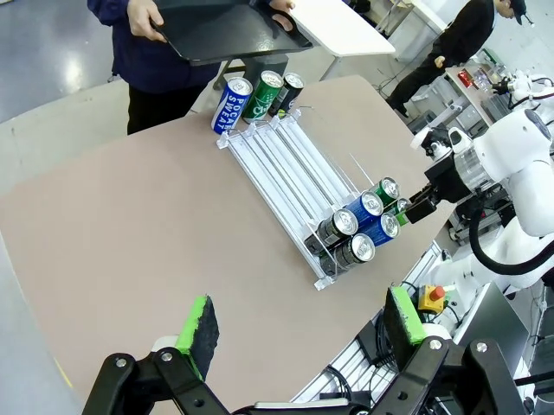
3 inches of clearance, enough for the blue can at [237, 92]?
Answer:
Yes.
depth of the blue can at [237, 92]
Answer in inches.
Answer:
Its depth is about 22.7 inches.
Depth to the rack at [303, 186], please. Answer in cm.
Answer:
Looks like 70.0 centimetres.
